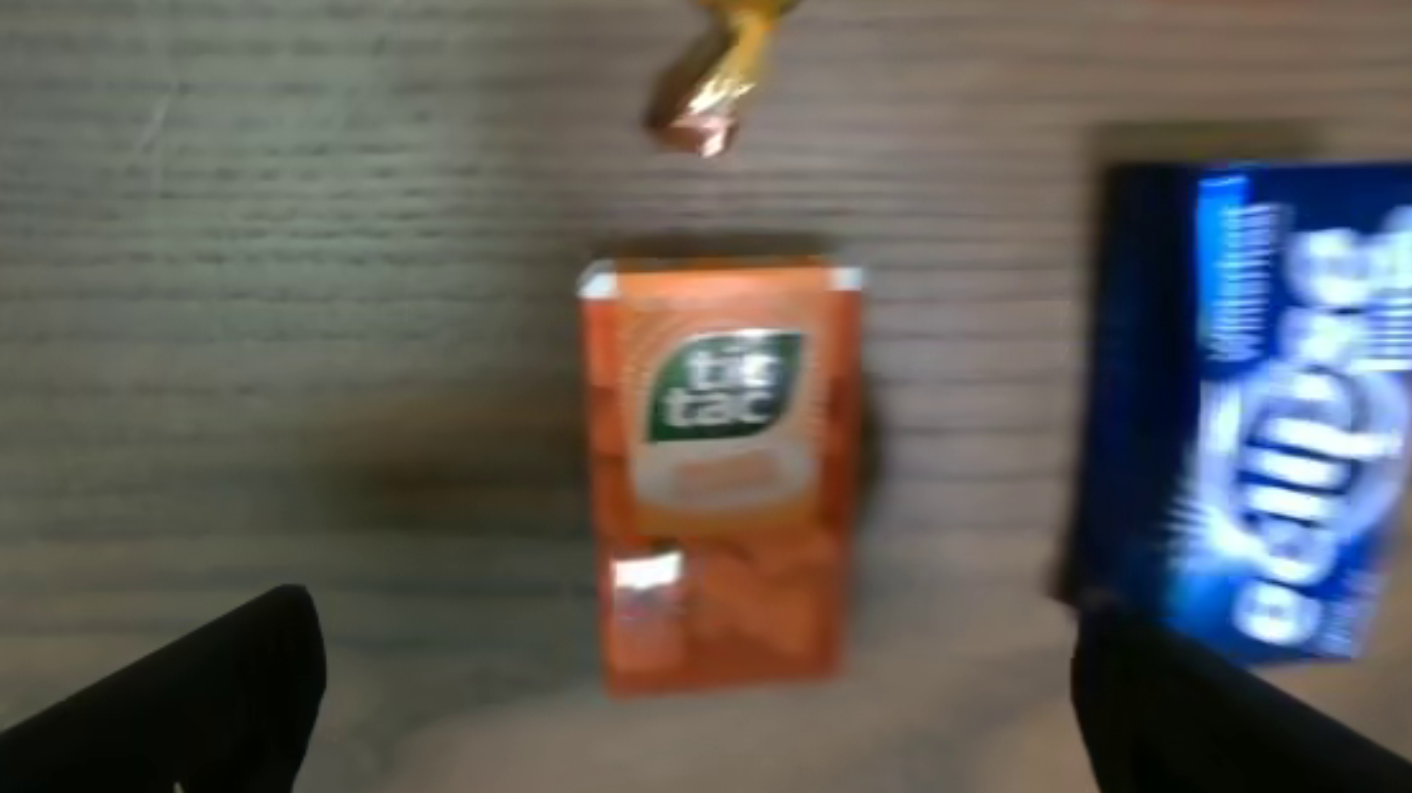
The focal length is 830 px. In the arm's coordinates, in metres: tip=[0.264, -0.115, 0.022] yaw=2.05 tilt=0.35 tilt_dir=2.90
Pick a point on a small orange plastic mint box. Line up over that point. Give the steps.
Small orange plastic mint box: pixel (720, 470)
Where the gripper would land: (664, 590)
Error right in the image ≈ 0.007 m
Error up in the image ≈ 0.016 m
Image right, in the arm's axes = (cos(yaw), sin(yaw)) = (cos(2.05), sin(2.05)) = (-0.461, 0.887)
Image up, in the arm's axes = (-sin(yaw), cos(yaw)) = (-0.887, -0.461)
Move = error right × image right + error up × image up = 0.007 × (-0.461, 0.887) + 0.016 × (-0.887, -0.461) = (-0.017, -0.001) m
Target = tip + move = (0.264, -0.115) + (-0.017, -0.001) = (0.247, -0.116) m
Distance to move = √((-0.017)² + (-0.001)²) = 0.017 m
Lined up before the move (within 0.02 m)? 0.017 < 0.02, so yes
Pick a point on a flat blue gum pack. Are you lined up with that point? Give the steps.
Flat blue gum pack: pixel (1273, 404)
Where the gripper would land: (664, 590)
Error right in the image ≈ 0.081 m
Error up in the image ≈ 0.023 m
Image right, in the arm's axes = (cos(yaw), sin(yaw)) = (cos(2.05), sin(2.05)) = (-0.461, 0.887)
Image up, in the arm's axes = (-sin(yaw), cos(yaw)) = (-0.887, -0.461)
Move = error right × image right + error up × image up = 0.081 × (-0.461, 0.887) + 0.023 × (-0.887, -0.461) = (-0.058, 0.061) m
Target = tip + move = (0.264, -0.115) + (-0.058, 0.061) = (0.206, -0.054) m
Distance to move = √((-0.058)² + 0.061²) = 0.084 m
Lined up (within 0.02 m)? 0.084 ≥ 0.02, so no
